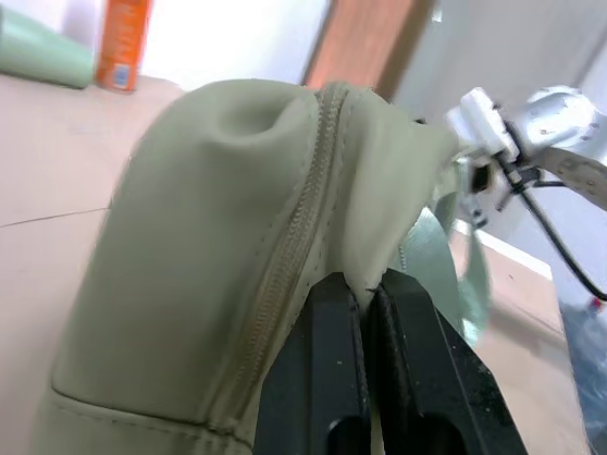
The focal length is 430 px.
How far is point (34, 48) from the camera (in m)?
0.502
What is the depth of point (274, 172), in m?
0.098
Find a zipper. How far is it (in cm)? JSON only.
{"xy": [237, 385], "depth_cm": 9.8}
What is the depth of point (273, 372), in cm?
6.5
